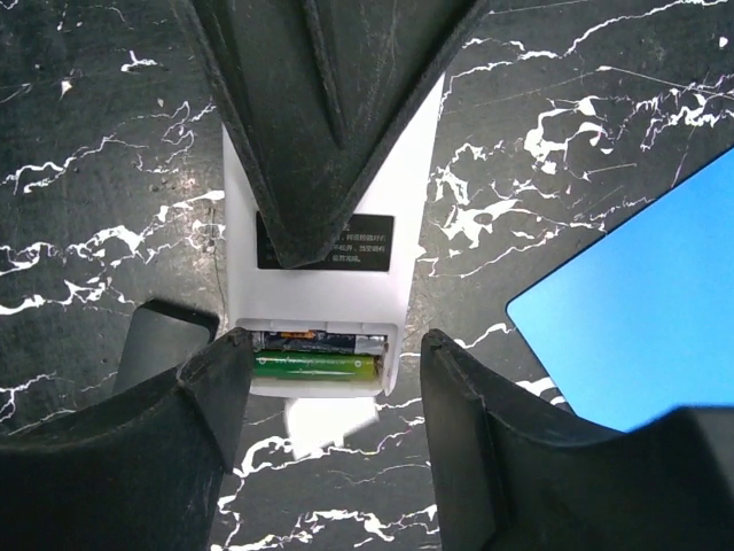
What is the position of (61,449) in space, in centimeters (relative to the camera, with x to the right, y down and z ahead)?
(-3.5, 2.0, 5.6)

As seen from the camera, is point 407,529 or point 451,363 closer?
point 451,363

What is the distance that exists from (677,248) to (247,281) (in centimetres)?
23.3

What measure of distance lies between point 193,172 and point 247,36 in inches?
5.81

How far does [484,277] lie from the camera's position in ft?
0.851

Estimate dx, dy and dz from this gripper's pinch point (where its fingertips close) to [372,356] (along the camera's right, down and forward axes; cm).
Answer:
(1.2, 0.7, 1.2)

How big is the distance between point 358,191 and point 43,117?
0.189 m

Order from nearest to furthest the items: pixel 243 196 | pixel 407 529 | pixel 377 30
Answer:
pixel 377 30, pixel 243 196, pixel 407 529

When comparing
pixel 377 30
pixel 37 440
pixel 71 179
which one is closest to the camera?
pixel 37 440

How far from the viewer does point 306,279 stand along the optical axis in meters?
0.141

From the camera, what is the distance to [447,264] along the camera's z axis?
0.841ft

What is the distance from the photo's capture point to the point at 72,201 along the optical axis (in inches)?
9.24

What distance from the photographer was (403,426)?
0.272 m

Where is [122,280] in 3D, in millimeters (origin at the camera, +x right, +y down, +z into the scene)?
(-122, 3, 244)

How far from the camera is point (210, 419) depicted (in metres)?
0.104

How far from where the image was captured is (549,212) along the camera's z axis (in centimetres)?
25.6

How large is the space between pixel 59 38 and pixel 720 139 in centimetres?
32.4

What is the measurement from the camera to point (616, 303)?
0.874 feet

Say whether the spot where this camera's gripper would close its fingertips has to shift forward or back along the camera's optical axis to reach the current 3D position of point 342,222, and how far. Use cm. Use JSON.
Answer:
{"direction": "back", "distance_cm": 2.2}

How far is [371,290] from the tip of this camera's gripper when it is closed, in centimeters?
1.9

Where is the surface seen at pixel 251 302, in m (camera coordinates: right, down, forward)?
(-0.034, 0.008, 0.144)

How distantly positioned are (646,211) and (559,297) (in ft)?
0.205

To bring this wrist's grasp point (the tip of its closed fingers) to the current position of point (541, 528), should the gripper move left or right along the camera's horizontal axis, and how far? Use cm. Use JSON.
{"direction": "right", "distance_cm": 3.1}

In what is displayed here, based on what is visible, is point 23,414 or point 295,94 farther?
point 23,414

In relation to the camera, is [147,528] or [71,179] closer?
[147,528]

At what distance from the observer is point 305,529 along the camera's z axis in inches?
10.99

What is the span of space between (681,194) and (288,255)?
0.744 feet
